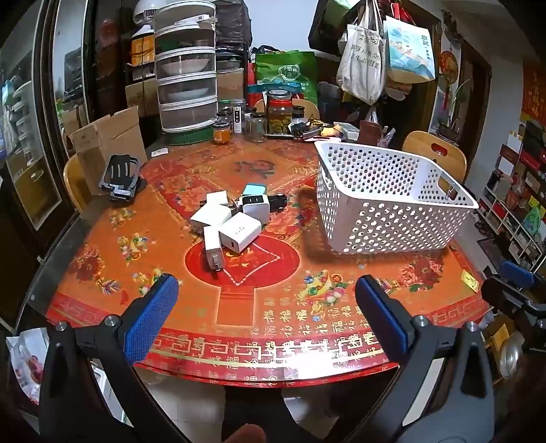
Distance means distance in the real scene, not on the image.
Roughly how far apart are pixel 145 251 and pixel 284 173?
0.382 metres

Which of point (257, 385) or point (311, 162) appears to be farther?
point (311, 162)

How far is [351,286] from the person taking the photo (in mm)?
280

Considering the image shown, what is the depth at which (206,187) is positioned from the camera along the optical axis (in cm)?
48.8

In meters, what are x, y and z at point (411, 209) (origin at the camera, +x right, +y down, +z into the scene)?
(0.200, -0.006, 0.241)

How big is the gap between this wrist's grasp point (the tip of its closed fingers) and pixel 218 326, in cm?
16.0

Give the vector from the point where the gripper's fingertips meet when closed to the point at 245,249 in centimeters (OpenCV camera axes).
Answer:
(-3.4, 2.3, 20.6)

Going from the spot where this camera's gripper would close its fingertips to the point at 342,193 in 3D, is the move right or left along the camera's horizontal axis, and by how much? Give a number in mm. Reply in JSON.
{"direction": "right", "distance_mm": 92}

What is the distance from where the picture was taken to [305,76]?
106.8 cm

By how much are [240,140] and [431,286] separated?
2.435 feet

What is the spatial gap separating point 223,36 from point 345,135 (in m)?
0.885

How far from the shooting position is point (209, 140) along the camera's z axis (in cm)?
76.5

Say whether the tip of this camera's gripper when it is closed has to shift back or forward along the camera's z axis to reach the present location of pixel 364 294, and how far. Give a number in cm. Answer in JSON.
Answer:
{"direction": "back", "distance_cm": 3.6}

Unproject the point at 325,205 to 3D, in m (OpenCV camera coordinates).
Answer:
(0.097, -0.015, 0.339)

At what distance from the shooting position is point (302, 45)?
1.170 meters

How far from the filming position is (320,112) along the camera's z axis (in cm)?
123.9

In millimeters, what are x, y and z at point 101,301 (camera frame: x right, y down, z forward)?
(-261, 137, 232)

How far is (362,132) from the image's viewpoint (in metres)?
0.690

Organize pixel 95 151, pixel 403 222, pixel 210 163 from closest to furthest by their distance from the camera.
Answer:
1. pixel 403 222
2. pixel 95 151
3. pixel 210 163

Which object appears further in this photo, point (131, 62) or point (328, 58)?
point (328, 58)

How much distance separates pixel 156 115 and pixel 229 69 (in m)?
0.501

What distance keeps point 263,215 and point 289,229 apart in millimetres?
54

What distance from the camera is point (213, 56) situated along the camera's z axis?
630 millimetres

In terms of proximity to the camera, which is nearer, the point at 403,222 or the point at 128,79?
the point at 403,222

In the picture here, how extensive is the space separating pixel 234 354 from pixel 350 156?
41.5cm

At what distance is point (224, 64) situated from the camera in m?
0.910

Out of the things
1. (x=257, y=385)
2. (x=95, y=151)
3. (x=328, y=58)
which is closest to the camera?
(x=257, y=385)
